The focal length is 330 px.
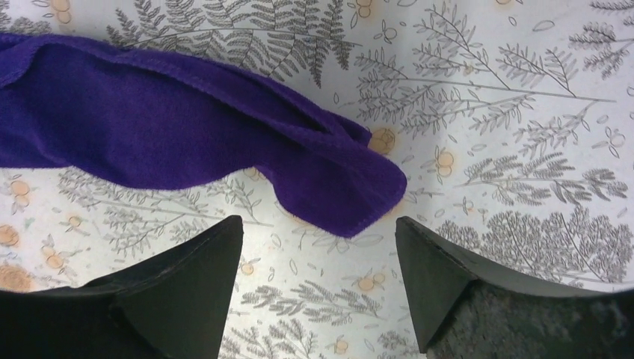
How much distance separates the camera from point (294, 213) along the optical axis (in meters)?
0.21

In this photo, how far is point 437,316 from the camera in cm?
9.7

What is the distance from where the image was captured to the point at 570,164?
20.7 centimetres

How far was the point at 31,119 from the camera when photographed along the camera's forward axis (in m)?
0.19

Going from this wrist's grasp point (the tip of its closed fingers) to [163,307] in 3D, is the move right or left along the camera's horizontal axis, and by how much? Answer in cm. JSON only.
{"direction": "left", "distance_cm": 3.6}

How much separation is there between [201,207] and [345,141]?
0.12 m

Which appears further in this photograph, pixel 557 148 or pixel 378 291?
pixel 378 291

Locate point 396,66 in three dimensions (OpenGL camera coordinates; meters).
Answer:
(0.046, 0.071, -0.194)

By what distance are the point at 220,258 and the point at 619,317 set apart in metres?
0.11

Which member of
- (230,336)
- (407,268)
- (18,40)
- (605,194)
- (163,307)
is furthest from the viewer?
(230,336)

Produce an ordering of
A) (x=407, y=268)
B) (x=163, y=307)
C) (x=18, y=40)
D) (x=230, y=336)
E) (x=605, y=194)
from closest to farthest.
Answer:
(x=163, y=307), (x=407, y=268), (x=18, y=40), (x=605, y=194), (x=230, y=336)

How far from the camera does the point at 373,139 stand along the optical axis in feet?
0.68

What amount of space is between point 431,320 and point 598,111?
186mm

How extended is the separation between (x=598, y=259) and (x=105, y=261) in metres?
0.36

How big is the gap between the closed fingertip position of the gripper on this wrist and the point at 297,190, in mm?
50

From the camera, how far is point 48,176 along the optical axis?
0.23m

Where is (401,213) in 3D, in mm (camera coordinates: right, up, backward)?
(56, -20, -222)

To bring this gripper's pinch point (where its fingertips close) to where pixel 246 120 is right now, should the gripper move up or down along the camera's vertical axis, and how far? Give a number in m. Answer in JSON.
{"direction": "up", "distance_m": 0.052}

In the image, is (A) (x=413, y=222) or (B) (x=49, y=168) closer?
(A) (x=413, y=222)

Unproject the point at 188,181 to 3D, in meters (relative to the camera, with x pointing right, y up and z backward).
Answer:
(-0.077, 0.001, -0.189)

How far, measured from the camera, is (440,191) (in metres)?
0.22

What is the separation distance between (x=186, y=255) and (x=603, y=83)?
244 millimetres

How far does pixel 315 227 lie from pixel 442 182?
9.1cm

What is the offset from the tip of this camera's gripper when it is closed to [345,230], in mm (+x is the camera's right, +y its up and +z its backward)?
(17, -12, -52)

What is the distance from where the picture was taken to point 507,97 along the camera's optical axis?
197mm

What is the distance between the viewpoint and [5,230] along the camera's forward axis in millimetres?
241

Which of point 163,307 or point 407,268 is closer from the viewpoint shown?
point 163,307
